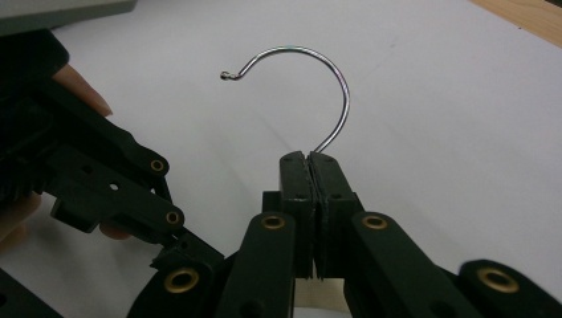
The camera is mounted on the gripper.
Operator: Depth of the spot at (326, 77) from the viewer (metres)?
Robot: 0.210 m
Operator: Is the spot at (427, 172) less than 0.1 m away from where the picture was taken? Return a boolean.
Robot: false
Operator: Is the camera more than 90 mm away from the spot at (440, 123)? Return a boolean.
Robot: true
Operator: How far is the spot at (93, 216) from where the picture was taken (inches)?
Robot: 4.1 in
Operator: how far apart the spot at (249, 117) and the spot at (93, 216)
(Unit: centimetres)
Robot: 11.2 cm
